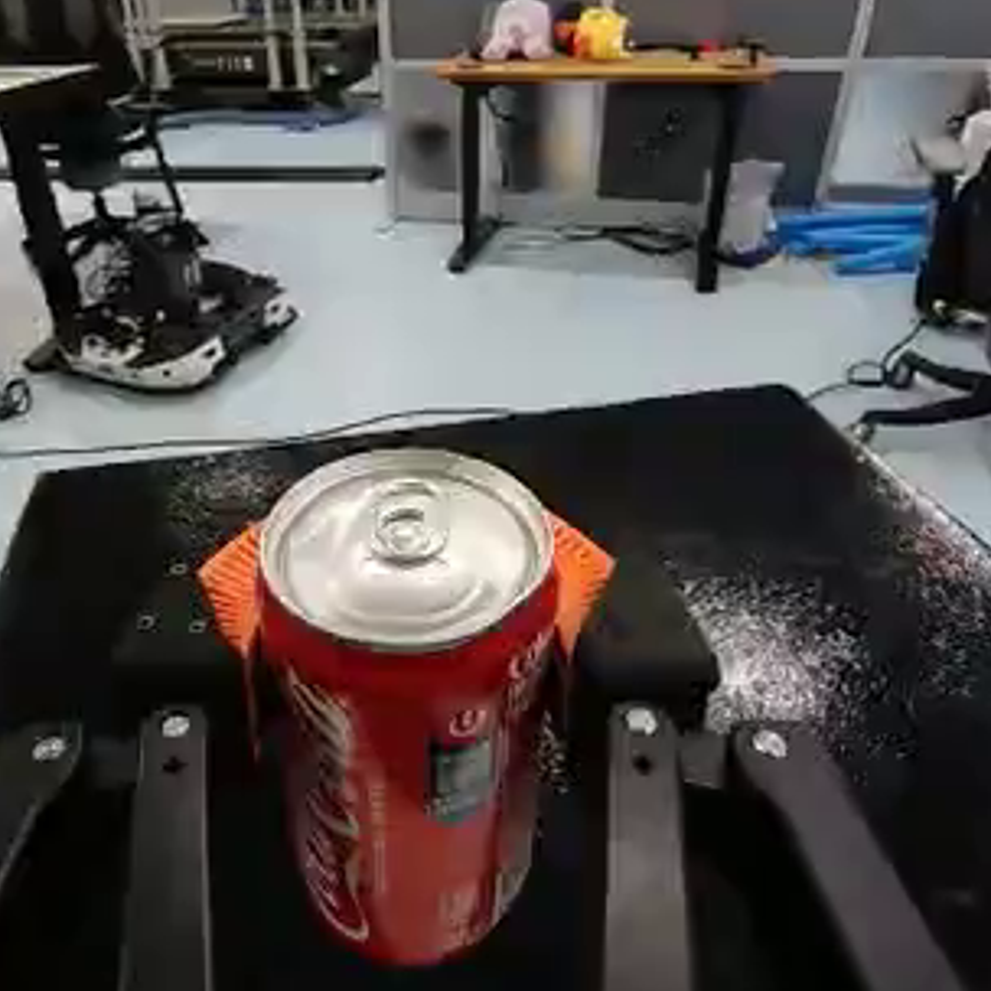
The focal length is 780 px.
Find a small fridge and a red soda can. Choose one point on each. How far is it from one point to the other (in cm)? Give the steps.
Small fridge: at (927, 682), depth ≈ 30.3 cm
Red soda can: at (412, 731), depth ≈ 13.6 cm
Difference across the image ≈ 20.8 cm
Depth difference = 30.3 − 13.6 = 16.7 cm
Distance = √(difference across the image² + depth difference²) = √(20.8² + 16.7²) = 26.7 cm
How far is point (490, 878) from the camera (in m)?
0.17
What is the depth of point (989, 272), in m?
1.60
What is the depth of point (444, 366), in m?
2.26
